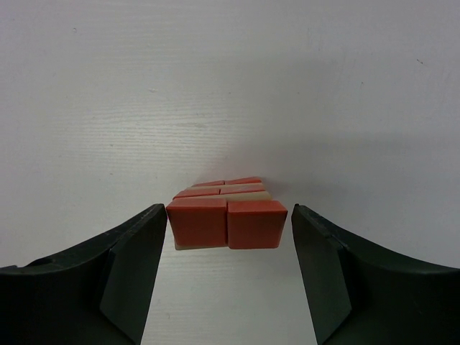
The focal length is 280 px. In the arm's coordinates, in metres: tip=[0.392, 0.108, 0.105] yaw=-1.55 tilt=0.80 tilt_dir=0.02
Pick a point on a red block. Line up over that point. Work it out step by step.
Red block: pixel (254, 222)
Where the gripper would land: (227, 210)
Gap right in the picture ≈ 0.013 m
Gap up in the picture ≈ -0.004 m
Picture right, in the arm's axes = (cos(yaw), sin(yaw)) = (cos(-1.55), sin(-1.55)) = (0.021, -1.000)
Picture up, in the arm's axes = (-sin(yaw), cos(yaw)) = (1.000, 0.021)
Move = gap right × picture right + gap up × picture up = 0.013 × (0.021, -1.000) + (-0.004) × (1.000, 0.021) = (-0.004, -0.013) m
Target = tip + move = (0.392, 0.108) + (-0.004, -0.013) = (0.388, 0.095) m
Distance to move = √((-0.004)² + (-0.013)²) = 0.014 m
Already lined up (within 0.02 m)? 0.014 < 0.02, so yes
